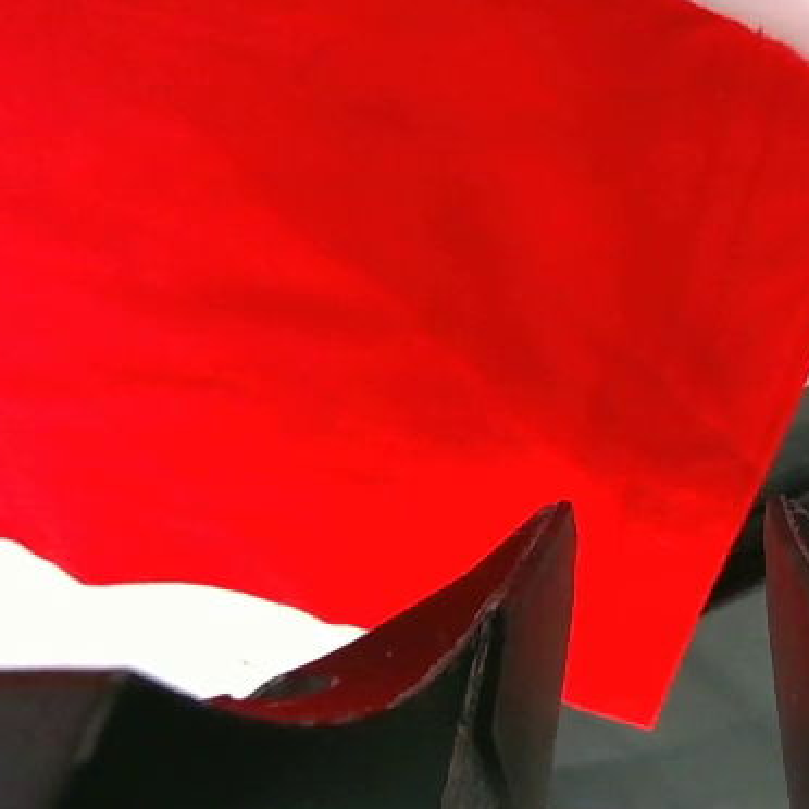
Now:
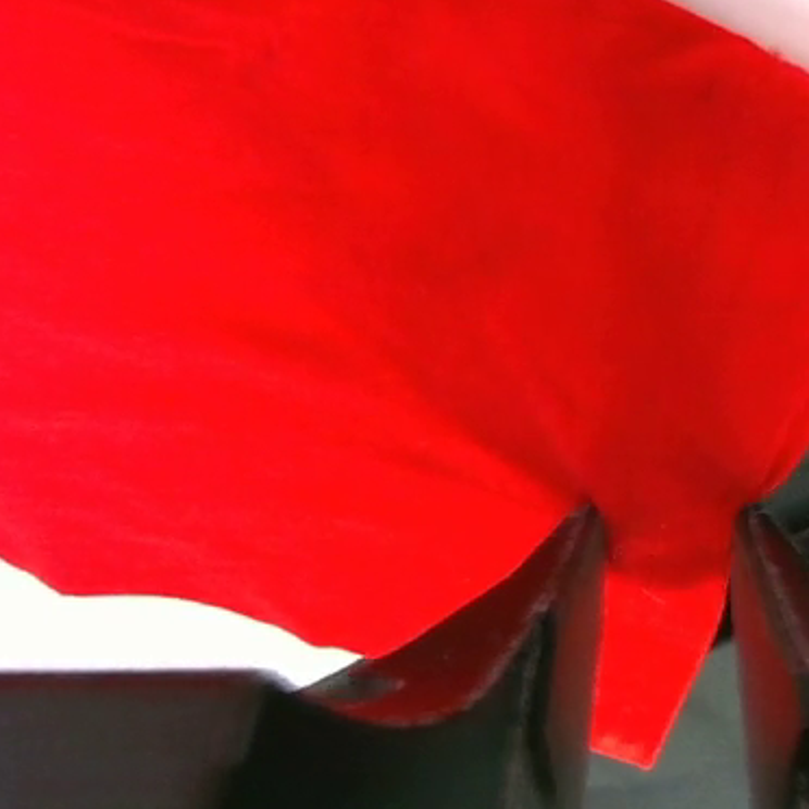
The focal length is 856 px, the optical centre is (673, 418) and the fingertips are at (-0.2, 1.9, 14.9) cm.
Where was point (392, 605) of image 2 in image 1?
[402, 581]
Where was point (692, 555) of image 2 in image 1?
[687, 526]
